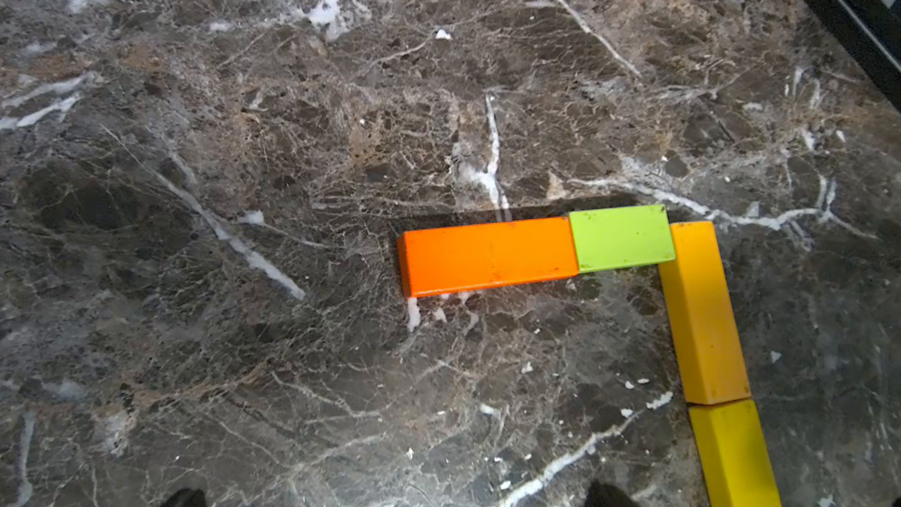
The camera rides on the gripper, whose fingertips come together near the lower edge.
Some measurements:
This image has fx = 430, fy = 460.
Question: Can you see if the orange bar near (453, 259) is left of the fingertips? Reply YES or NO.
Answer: NO

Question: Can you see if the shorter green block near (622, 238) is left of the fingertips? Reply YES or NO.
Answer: NO

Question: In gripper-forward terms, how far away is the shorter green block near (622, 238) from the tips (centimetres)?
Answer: 14.3 centimetres ahead.

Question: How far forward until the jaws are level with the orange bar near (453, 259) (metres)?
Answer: Still 0.119 metres.

